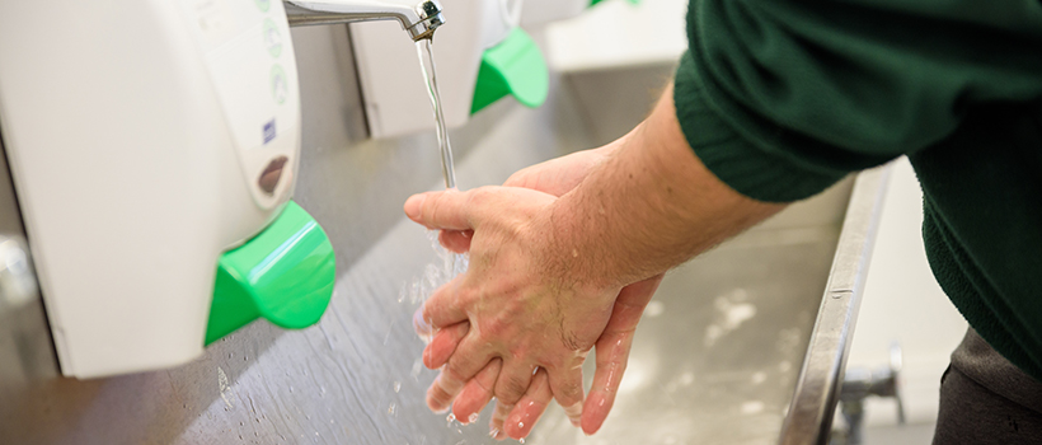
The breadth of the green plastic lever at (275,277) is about 68 mm.
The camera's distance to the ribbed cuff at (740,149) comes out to 660 mm.
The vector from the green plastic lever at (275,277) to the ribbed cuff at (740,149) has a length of 314 mm.
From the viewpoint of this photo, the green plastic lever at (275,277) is 781 mm away.
